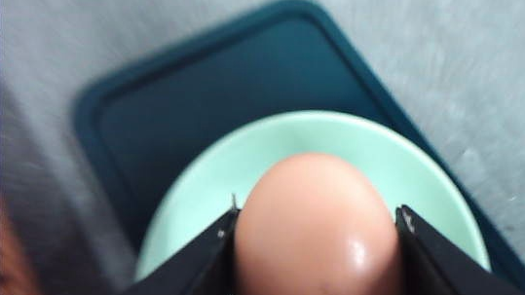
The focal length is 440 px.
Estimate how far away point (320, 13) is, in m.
0.290
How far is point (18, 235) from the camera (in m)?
0.219
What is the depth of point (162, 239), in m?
0.177
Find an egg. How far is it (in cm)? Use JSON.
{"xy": [319, 268], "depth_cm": 9.9}
